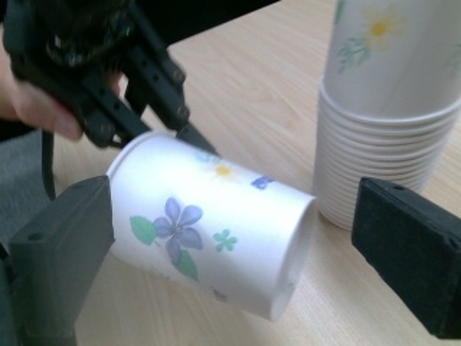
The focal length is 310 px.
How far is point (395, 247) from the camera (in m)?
0.08
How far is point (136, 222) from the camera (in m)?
0.13
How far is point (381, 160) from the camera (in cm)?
17.2
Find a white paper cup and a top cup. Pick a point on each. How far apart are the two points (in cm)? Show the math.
White paper cup: at (213, 225), depth ≈ 12.0 cm
Top cup: at (405, 42), depth ≈ 13.0 cm
Difference across the image ≈ 11.0 cm
Depth difference = 13.0 - 12.0 = 1.0 cm
Straight-line distance = √(difference across the image² + depth difference²) = √(11.0² + 1.0²) = 11.0 cm
